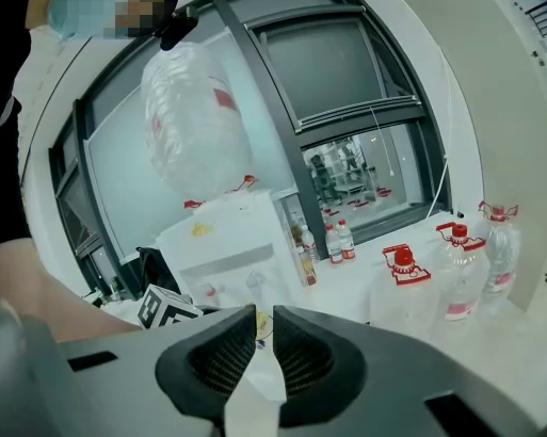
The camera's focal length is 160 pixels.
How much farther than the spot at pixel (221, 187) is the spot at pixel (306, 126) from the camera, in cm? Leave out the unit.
44.6

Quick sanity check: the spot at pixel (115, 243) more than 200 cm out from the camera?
Nope.

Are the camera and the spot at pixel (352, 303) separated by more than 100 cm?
Nope.

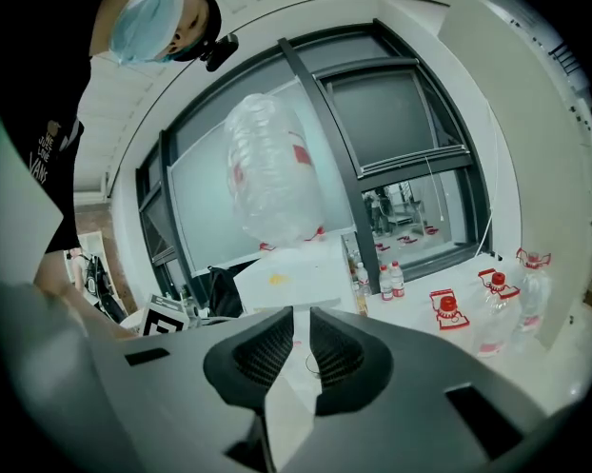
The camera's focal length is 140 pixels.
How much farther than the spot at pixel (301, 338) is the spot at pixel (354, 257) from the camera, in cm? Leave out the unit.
61.1

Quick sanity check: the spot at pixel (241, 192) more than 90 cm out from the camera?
Nope.

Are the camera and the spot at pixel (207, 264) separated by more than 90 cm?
Yep.

